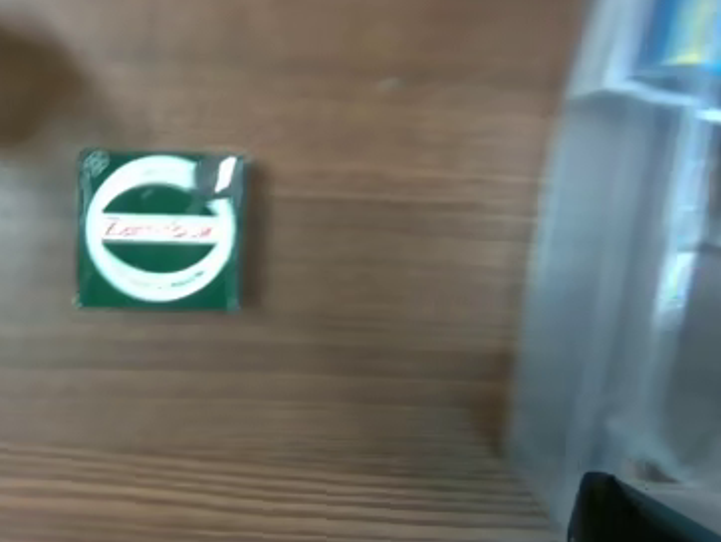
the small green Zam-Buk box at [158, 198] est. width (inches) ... 2.5
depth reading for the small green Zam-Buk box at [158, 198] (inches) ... 9.9
